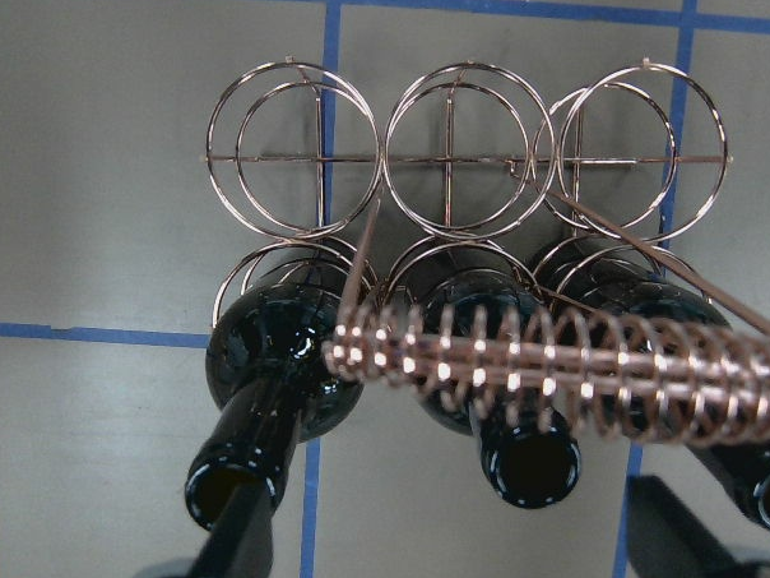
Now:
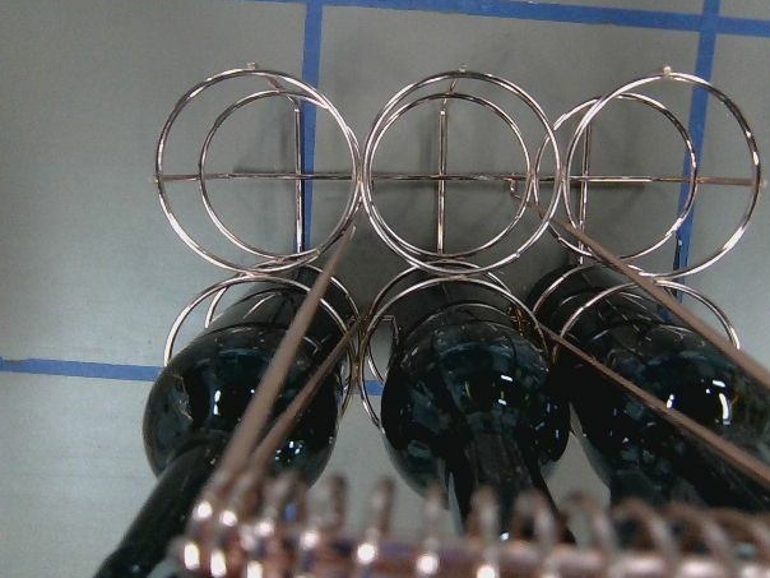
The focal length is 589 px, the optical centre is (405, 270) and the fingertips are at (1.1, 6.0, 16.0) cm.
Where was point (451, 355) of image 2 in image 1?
[463, 304]
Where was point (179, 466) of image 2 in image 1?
[242, 395]
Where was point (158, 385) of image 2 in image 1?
[218, 332]
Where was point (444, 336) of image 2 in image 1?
[455, 289]
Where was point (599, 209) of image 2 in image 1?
[591, 188]
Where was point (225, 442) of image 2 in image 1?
[279, 368]
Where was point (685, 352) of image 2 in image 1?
[662, 300]
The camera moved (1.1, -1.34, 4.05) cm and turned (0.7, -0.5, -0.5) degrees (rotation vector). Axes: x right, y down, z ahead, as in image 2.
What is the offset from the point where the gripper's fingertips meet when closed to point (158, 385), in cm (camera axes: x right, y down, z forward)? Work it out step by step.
In image 1: (218, 332)
Lens distortion: small
Corrected for the turn = (218, 332) rotated by (-0.7, 0.5, 0.5) degrees = (223, 337)
Disparity in x = 223 − 158 = 65 px
Pixels from centre = 223 − 405 = -182 px
Depth = (focal length × move right − pixels from centre × move ahead) / disparity = (589 × 1.1 − (-182) × 4.05) / 65 = (647.9 − (-737.1)) / 65 = 1385 / 65 = 21.3 cm
Right of the camera = (x − centre x) × depth / focal length = (158 − 405) × 21.3 / 589 = -8.9 cm
Down from the camera = (y − centre y) × depth / focal length = (385 − 270) × 21.3 / 589 = 4.2 cm
From the fingertips = (right, down, depth) − fingertips = (-8.9, 4.2, 21.3) − (1.1, 6.0, 16.0) = (-10.0, -1.8, 5.3) cm
If I closed now, would that point be between the fingertips? no
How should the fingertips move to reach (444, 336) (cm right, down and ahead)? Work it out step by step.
In image 1: (455, 289)
Lens distortion: small
Corrected for the turn = (455, 289) rotated by (-0.7, 0.5, 0.5) degrees = (460, 297)
Disparity in y = 297 − 336 = -39 px
Pixels from centre = 297 − 270 = 27 px
Depth = (focal length × move down − pixels from centre × move ahead) / disparity = (589 × (-1.34) − 27 × 4.05) / (-39) = (-789.26 − 109.35) / (-39) = -898.61 / (-39) = 23.0 cm
Right of the camera = (x − centre x) × depth / focal length = (444 − 405) × 23.0 / 589 = 1.5 cm
Down from the camera = (y − centre y) × depth / focal length = (336 − 270) × 23.0 / 589 = 2.6 cm
From the fingertips = (right, down, depth) − fingertips = (1.5, 2.6, 23.0) − (1.1, 6.0, 16.0) = (0.4, -3.4, 7.0) cm
If I closed now, would that point be between the fingertips? no
